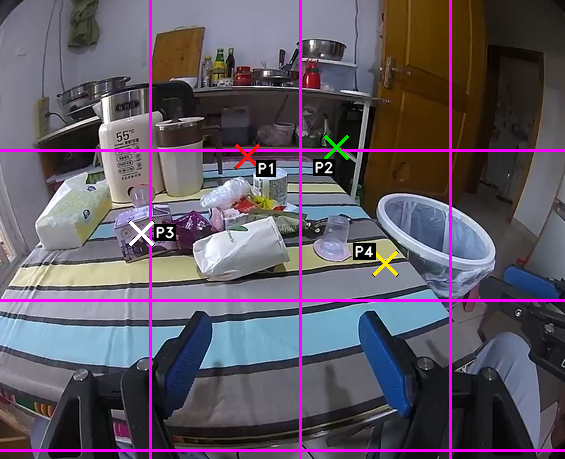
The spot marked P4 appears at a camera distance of 27.9 centimeters.
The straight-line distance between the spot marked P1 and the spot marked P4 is 120.9 centimeters.
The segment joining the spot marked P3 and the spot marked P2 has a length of 131.2 centimeters.
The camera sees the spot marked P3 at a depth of 25.1 centimeters.
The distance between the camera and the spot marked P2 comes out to 136.7 centimeters.
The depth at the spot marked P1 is 134.7 centimeters.
